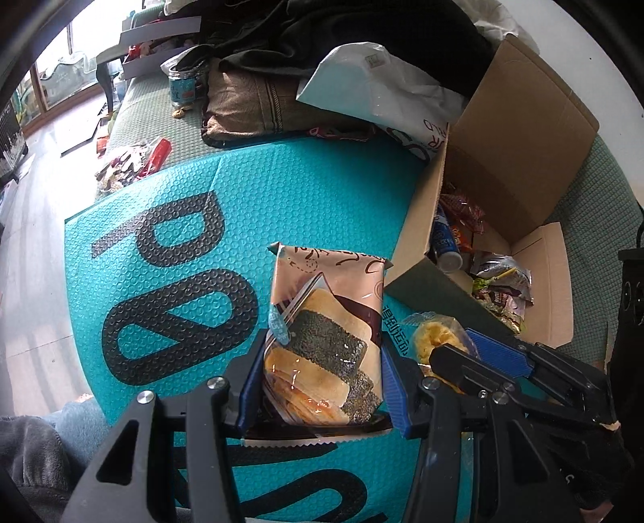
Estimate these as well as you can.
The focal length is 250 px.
Out of the surface at <250, 379> and the surface at <489, 169>, the one further from the camera is the surface at <489, 169>.
Out of the surface at <154, 184> and the surface at <282, 106>, the one further from the camera is the surface at <282, 106>.
The camera is separated from the surface at <242, 194> by twenty-seven centimetres.
Measured from the camera, the surface at <255, 112> is thirty centimetres away.
The 3D distance between the surface at <282, 106> and the surface at <250, 379> comes to thirty-six centimetres.
Going straight from the surface at <512, 268> to the surface at <154, 184> covers forty-nine centimetres.
